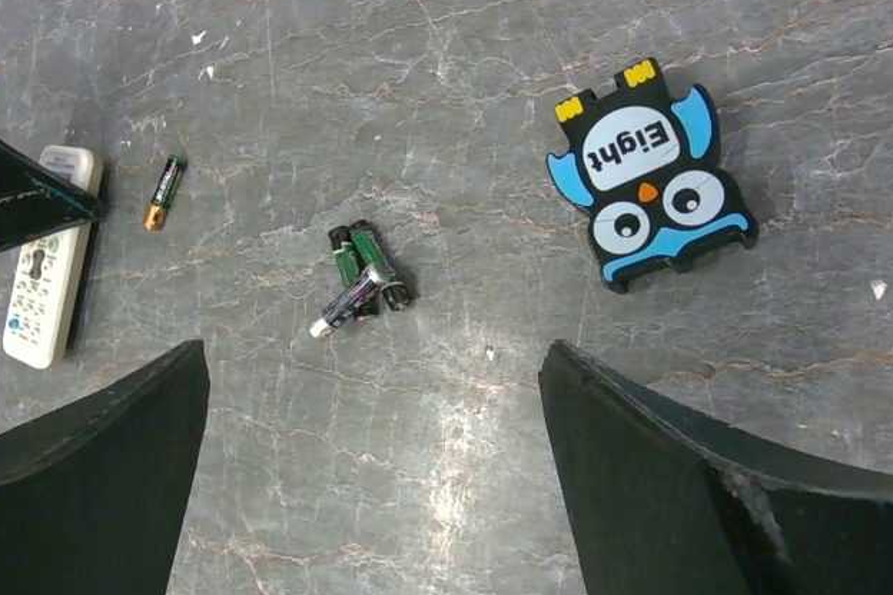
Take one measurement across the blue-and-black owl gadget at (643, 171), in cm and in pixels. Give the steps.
Actual span ≈ 6.4 cm
Edge pixels: (614, 92), (680, 272)
Span in pixels = √((680 − 614)² + (272 − 92)²) = 192 px
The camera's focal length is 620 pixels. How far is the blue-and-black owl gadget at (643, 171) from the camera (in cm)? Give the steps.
Distance from the camera = focal length × actual span ÷ span in pixels = 620 × 6.4 ÷ 192 = 20.7 cm
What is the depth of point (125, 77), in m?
0.378
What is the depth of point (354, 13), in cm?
29.2
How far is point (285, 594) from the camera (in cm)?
27.7
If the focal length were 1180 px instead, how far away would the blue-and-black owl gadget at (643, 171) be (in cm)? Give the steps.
Distance from the camera = focal length × actual span ÷ span in pixels = 1180 × 6.4 ÷ 192 = 39.3 cm
